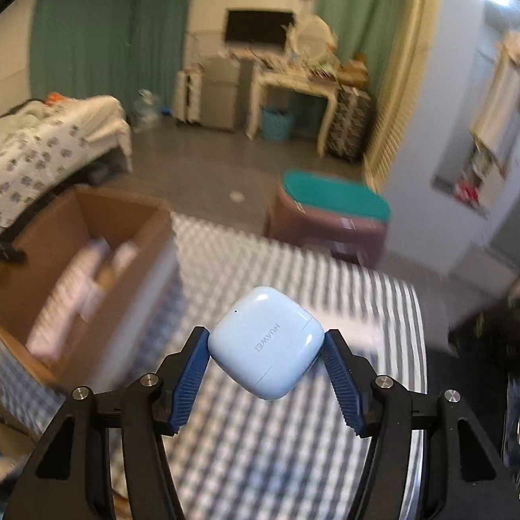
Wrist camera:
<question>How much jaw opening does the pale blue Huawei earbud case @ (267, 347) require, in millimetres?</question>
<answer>Looks like 46 mm.</answer>
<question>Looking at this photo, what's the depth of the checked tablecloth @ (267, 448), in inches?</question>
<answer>That's 7.9 in.</answer>
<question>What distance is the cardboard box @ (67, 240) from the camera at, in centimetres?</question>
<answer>About 28.2 cm from the camera.</answer>
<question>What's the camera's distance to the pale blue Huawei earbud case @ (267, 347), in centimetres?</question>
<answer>I'd say 10.5 cm.</answer>
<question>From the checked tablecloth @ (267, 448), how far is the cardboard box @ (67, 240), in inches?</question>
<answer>Roughly 15.2 in.</answer>
